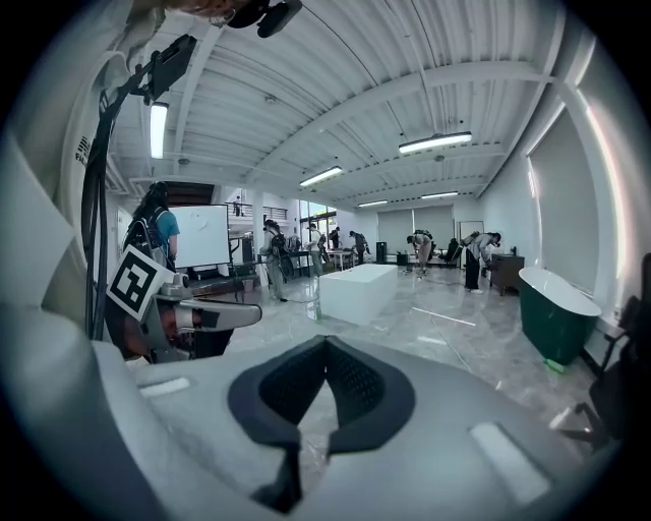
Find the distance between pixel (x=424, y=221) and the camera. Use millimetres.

Roughly 4919 mm.

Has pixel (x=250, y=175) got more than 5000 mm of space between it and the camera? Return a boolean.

False

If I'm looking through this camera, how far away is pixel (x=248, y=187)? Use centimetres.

Roughly 349.7 cm.

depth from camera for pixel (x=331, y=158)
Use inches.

Roughly 117.4 in.

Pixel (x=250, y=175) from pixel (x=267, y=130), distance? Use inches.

Roughly 59.0 in.

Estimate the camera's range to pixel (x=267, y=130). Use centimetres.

Roughly 195.1 cm.

